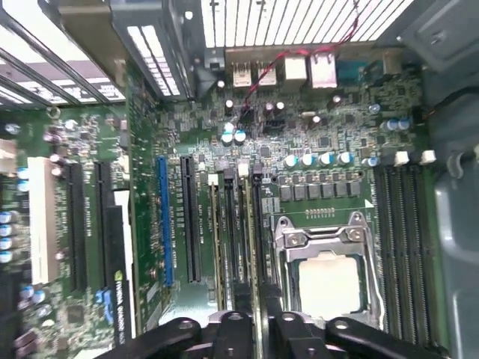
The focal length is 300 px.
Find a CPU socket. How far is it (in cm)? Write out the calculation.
Pixel: (330, 273)
Edge pixels: (279, 275), (376, 269)
Apparent size = √((376 − 279)² + (275 − 269)²) = 97 px
Physical size ≈ 7.4 cm
Depth = focal length × physical size ÷ apparent size = 300 × 7.4 ÷ 97 = 22.9 cm
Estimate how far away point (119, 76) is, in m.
0.155
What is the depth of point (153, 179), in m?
0.189
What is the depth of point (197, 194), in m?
0.217
